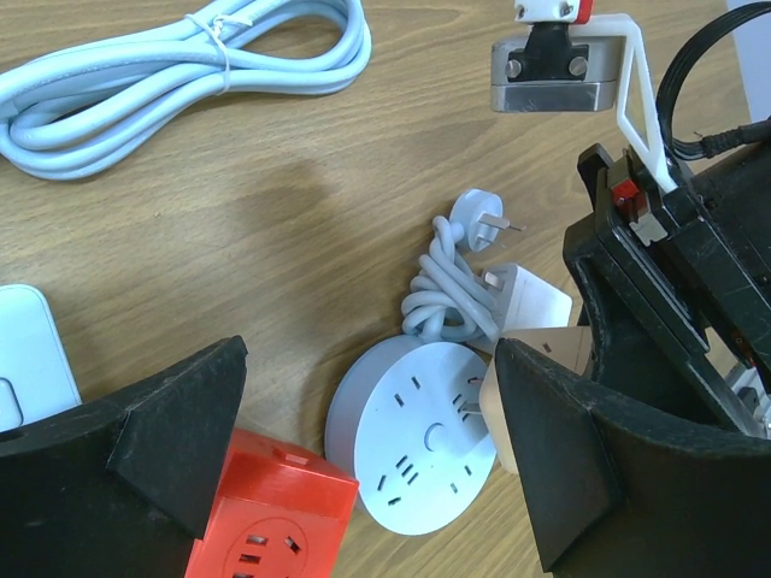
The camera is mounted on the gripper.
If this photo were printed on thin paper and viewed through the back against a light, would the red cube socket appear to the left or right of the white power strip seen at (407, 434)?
right
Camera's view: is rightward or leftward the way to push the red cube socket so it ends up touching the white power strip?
rightward
